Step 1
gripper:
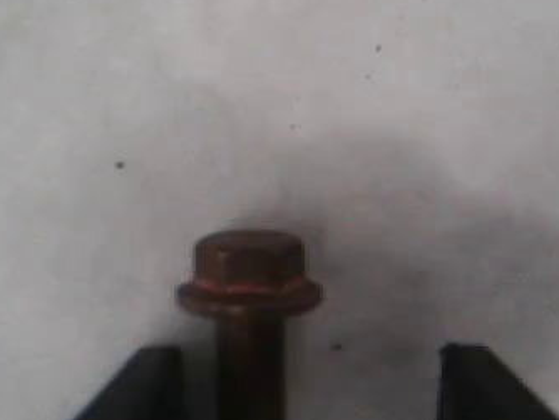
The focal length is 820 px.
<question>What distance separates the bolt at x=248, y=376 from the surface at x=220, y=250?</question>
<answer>approx 1.9 cm</answer>
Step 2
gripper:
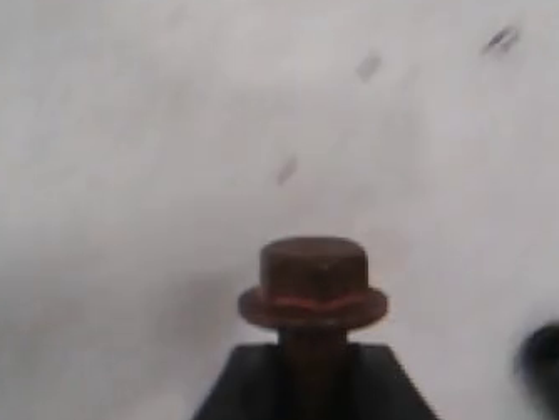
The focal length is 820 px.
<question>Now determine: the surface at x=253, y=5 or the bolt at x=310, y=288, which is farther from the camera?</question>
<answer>It's the surface at x=253, y=5.</answer>
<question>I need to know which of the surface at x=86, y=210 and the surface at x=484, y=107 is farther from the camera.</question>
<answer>The farther one is the surface at x=484, y=107.</answer>
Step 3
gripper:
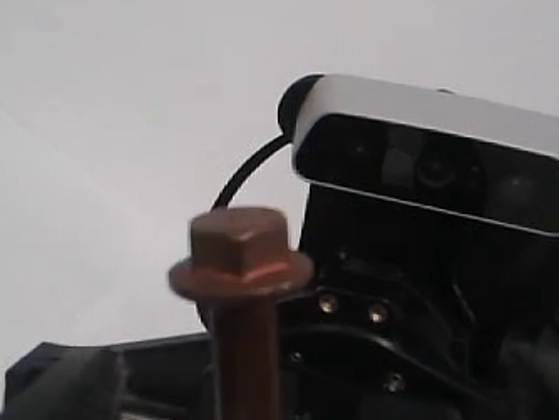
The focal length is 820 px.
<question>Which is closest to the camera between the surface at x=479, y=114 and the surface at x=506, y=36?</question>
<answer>The surface at x=479, y=114 is closer to the camera.</answer>
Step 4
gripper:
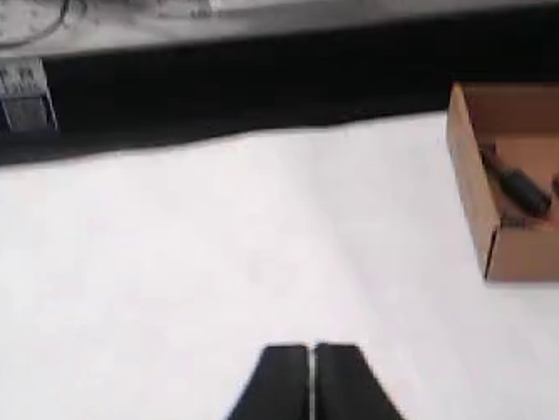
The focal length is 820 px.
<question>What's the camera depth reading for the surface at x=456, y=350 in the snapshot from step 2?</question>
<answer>Maybe 17.4 cm.</answer>
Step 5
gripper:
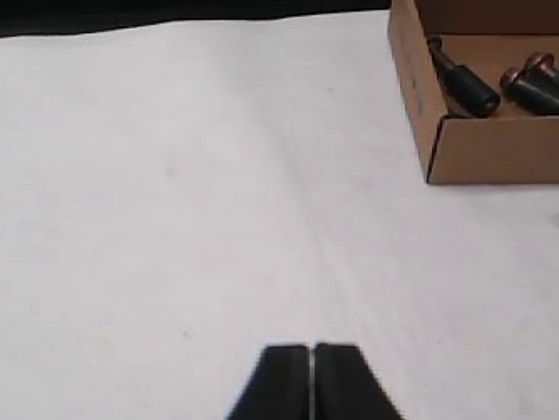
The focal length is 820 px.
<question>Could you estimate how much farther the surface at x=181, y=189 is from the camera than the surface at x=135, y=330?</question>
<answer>6.4 cm.</answer>
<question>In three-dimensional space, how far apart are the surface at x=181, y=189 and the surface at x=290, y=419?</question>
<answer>Around 35.3 cm.</answer>
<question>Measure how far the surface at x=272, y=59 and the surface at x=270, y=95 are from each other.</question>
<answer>approx 3.8 cm</answer>
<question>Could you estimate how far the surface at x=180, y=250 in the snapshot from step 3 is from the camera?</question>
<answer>Somewhere near 75.7 cm.</answer>
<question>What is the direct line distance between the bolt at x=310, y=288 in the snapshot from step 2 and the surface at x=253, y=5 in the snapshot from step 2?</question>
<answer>Somewhere around 6.7 cm.</answer>
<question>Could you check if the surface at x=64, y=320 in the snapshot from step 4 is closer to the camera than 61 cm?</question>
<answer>Yes.</answer>
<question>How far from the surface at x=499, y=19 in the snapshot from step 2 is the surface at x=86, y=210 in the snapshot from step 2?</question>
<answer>Straight line: 9.7 cm.</answer>
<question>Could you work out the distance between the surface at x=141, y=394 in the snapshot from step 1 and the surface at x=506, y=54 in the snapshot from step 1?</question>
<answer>The distance is about 7.5 cm.</answer>
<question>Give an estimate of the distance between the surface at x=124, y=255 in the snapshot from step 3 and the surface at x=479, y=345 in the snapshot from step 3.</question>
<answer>About 51.2 cm.</answer>
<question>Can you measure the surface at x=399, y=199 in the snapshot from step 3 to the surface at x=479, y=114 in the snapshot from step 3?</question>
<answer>Straight line: 2.7 cm.</answer>
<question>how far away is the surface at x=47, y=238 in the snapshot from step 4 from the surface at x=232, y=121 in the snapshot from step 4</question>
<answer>Roughly 14.6 cm in a straight line.</answer>
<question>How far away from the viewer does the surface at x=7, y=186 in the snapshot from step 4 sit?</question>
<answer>Roughly 51.3 cm.</answer>
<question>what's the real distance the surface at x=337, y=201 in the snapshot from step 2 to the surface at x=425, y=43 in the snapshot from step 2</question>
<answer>3.8 cm</answer>
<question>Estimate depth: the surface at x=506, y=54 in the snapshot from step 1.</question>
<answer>Estimated at 12.7 cm.</answer>
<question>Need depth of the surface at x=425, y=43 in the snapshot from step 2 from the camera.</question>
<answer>It's about 16.6 cm away.</answer>
